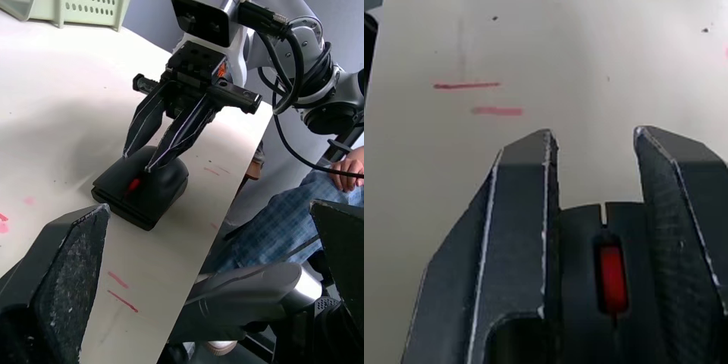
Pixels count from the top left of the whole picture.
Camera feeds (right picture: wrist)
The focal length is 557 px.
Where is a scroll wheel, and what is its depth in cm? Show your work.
Location: (611, 277)
Edges: (606, 241), (615, 315)
Apparent span = sqrt((615 - 606)^2 + (315 - 241)^2) = 75 px
True span ≈ 1.2 cm
Depth = focal length * true span / apparent span = 557 * 1.2 / 75 = 8.9 cm
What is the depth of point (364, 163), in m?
0.162
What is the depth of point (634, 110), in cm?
16.1
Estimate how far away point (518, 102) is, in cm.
16.7
